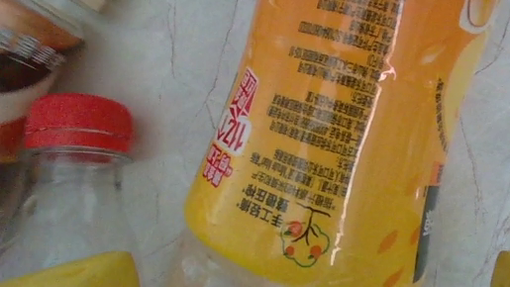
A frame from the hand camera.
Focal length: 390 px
**Question:** how far the orange-labelled plastic bottle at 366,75 from gripper fingers
Report lengths in m.
**Answer:** 0.050 meters.

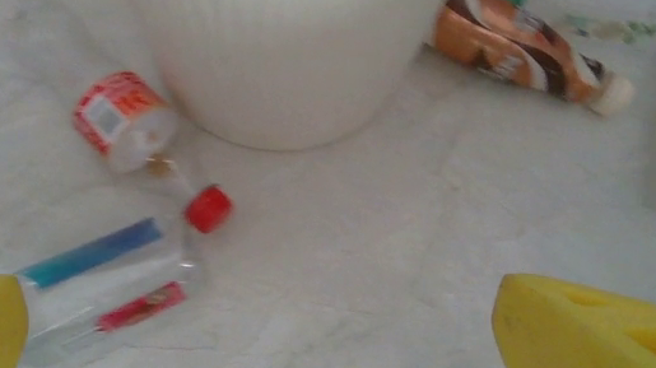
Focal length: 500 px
**Question:** how far the red-and-white-labelled bottle at 116,116 from gripper fingers
Report lengths in m.
**Answer:** 0.270 meters.

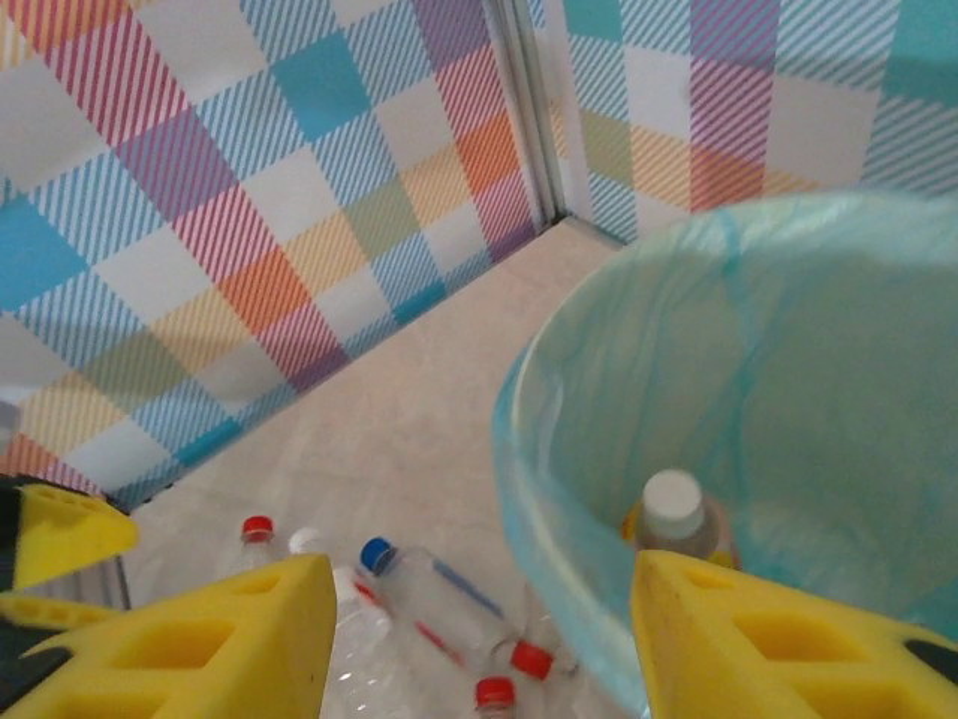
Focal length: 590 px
**Question:** how far the white-capped bottle at 675,517 from gripper fingers
Report lengths in m.
**Answer:** 0.240 meters.

